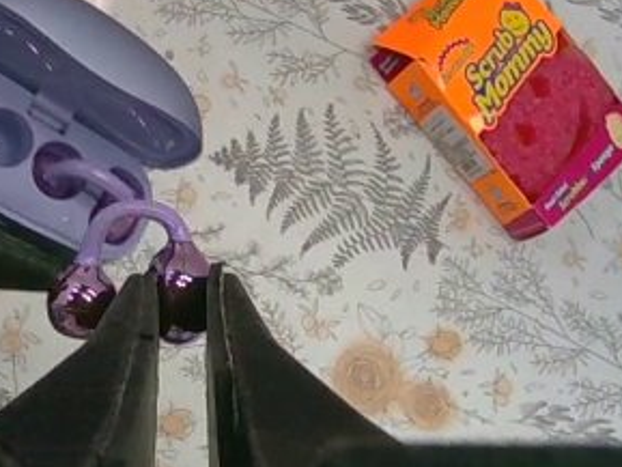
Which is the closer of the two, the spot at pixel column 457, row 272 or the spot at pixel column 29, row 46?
The spot at pixel column 29, row 46 is in front.
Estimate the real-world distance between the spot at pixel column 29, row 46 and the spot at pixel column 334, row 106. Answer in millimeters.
I'd say 397 mm.
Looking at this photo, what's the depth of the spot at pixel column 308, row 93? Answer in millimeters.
It's 548 mm away.
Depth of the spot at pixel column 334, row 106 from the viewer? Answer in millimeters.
Approximately 551 mm.
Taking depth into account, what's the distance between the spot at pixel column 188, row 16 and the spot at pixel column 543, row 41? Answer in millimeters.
approx 228 mm
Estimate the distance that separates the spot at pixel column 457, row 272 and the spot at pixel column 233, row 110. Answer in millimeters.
Somewhere around 174 mm.
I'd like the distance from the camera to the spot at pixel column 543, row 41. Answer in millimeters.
It's about 558 mm away.
